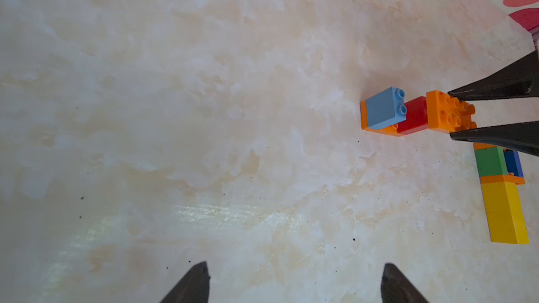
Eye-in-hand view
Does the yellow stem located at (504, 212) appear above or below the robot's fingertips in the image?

above

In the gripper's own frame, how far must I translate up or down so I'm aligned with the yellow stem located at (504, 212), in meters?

down by 0.17

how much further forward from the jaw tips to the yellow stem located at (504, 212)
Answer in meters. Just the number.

0.21

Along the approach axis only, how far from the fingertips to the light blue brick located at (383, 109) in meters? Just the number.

0.19

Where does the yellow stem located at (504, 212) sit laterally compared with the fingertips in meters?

right by 0.29

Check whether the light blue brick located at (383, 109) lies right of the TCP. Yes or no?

yes

